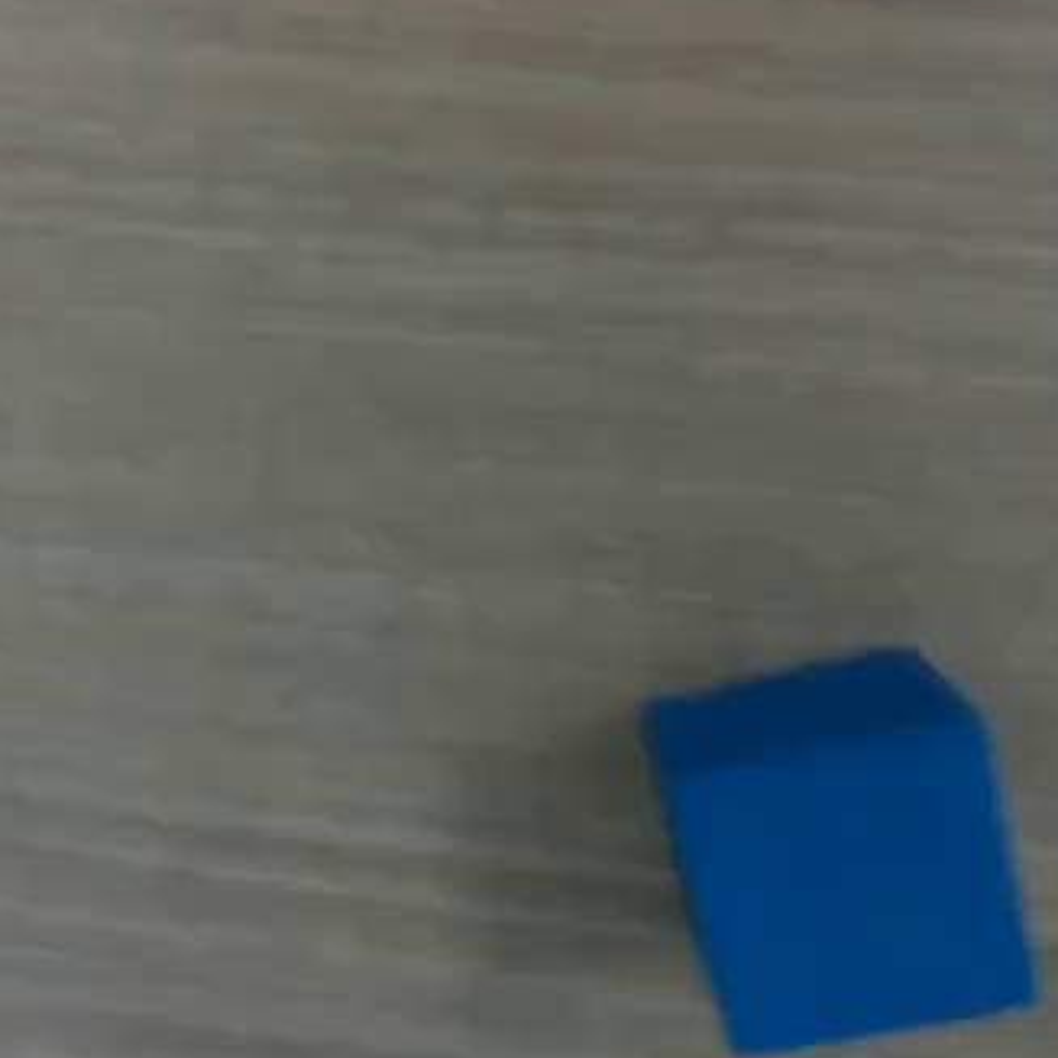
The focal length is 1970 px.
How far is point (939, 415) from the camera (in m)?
0.177
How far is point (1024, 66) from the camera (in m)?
0.169
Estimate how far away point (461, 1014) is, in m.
0.193
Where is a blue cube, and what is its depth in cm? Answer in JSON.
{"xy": [833, 804], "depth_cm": 16.0}
